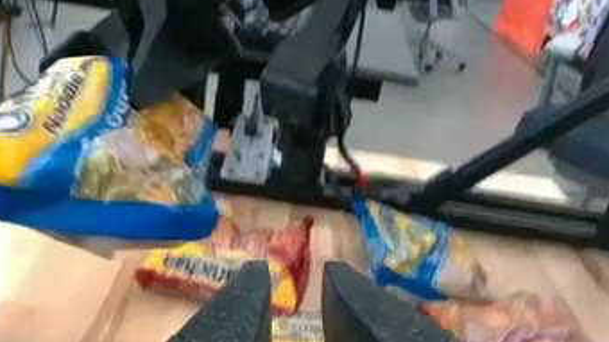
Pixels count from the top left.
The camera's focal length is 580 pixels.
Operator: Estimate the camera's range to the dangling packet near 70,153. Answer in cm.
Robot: 23.3 cm, roughly.
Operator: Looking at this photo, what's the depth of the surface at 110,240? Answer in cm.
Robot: Roughly 24.4 cm.
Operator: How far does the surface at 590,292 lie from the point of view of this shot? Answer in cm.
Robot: The surface at 590,292 sits about 58.8 cm away.
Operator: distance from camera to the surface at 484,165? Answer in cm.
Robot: The camera is 62.8 cm from the surface at 484,165.
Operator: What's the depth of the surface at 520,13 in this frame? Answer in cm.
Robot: 533.8 cm, roughly.
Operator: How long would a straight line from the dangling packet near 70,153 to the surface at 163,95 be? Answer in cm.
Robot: approx 7.2 cm
